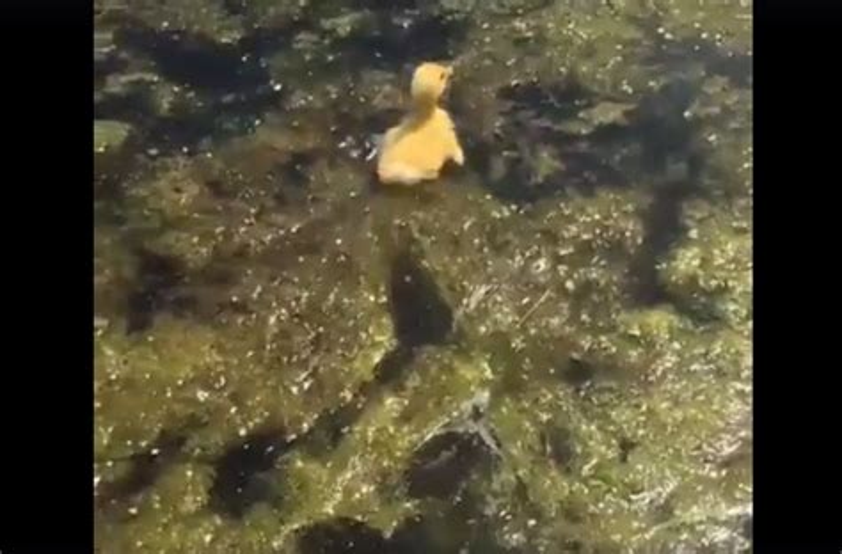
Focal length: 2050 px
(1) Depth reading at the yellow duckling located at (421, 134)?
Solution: The camera is separated from the yellow duckling located at (421, 134) by 7.1 feet.
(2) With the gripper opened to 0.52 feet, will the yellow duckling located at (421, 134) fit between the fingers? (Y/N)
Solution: Y.
